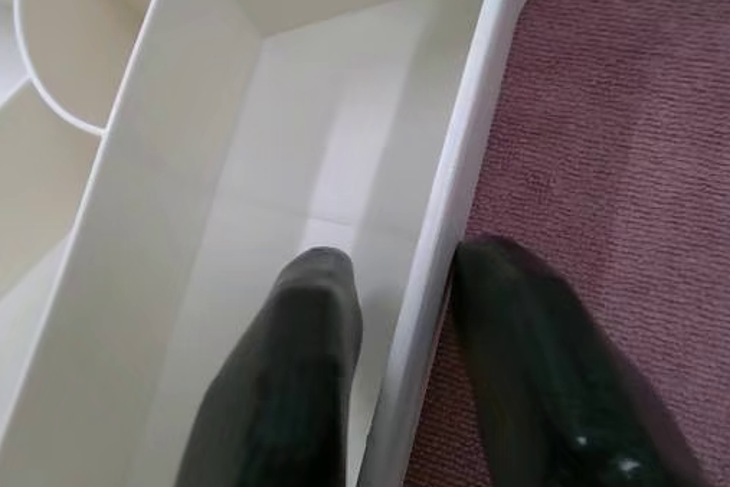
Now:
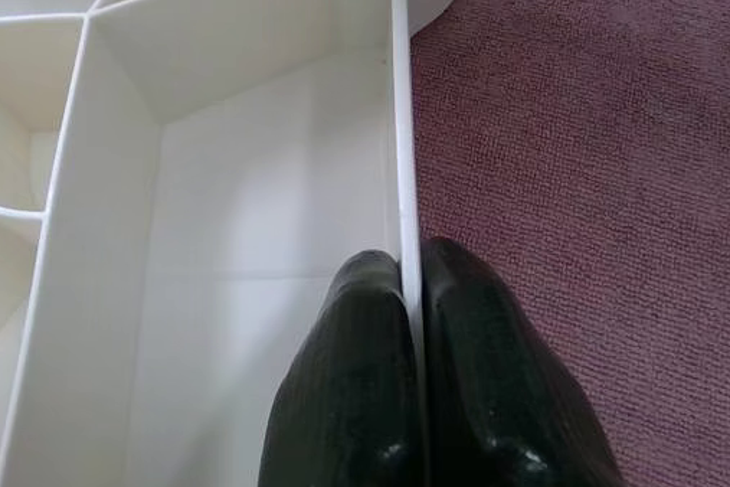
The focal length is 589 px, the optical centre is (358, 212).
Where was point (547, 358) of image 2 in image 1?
on the gripper
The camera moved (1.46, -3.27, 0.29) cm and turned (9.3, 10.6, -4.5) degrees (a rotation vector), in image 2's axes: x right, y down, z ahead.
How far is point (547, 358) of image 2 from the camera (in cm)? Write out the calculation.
Match in image 1: it moves with the camera, so can't triangulate
Depth ≈ 6.6 cm
